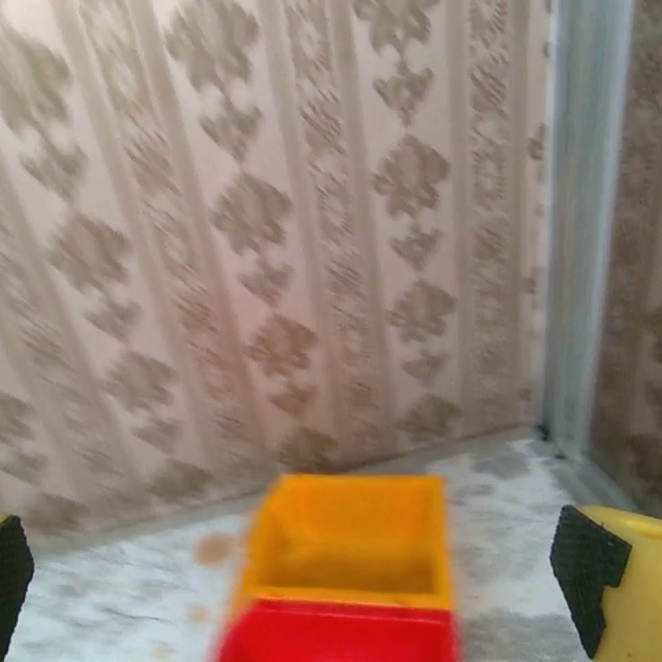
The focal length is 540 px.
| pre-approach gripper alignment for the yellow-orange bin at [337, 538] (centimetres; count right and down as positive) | [5.1, 31.9] |
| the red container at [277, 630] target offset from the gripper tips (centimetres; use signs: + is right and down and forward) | [-0.4, 28.8, 18.9] |
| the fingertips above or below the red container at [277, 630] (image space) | above |
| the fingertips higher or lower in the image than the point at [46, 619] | higher |
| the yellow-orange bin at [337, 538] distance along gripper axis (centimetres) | 30.6 |
